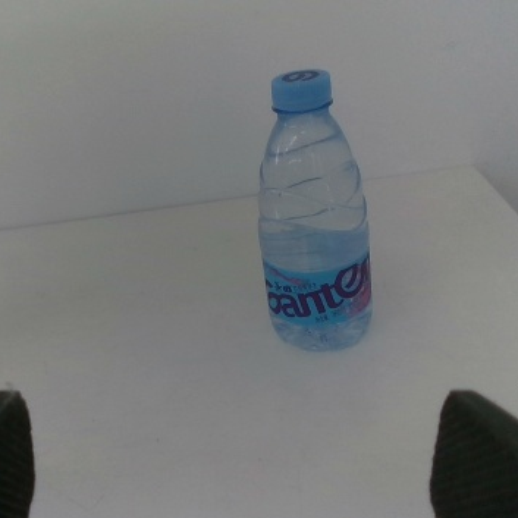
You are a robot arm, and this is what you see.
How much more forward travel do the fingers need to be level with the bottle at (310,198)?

Approximately 10.2 inches.

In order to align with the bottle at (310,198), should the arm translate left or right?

Right.

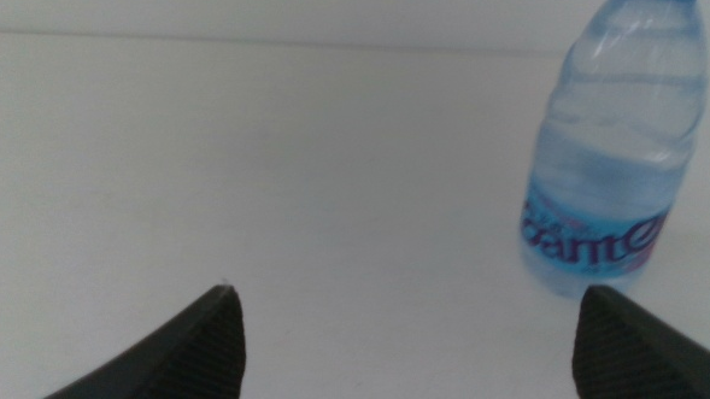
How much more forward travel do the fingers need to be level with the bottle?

Approximately 4.7 inches.

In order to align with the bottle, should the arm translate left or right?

Right.

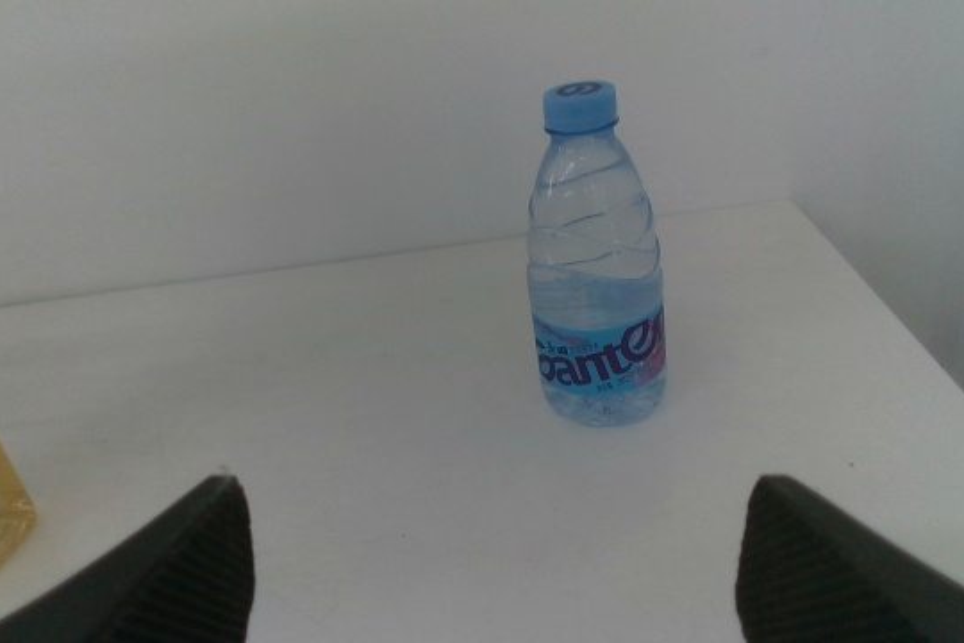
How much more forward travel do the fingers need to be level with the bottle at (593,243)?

Approximately 10.1 inches.

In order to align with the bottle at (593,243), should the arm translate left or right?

Right.

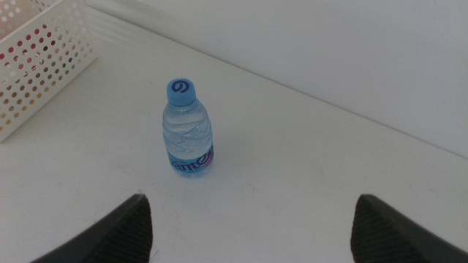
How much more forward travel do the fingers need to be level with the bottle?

Approximately 11.0 inches.

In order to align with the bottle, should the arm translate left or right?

Left.

